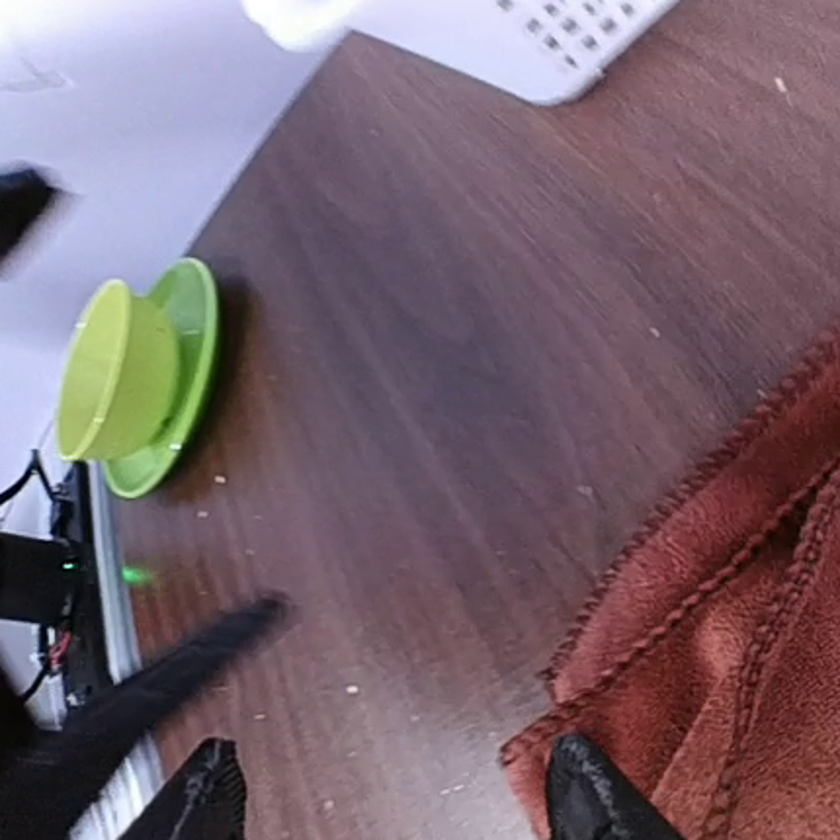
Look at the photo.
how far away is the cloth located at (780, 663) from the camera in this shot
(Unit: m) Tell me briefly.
Roughly 0.115 metres.
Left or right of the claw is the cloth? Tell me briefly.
Right.
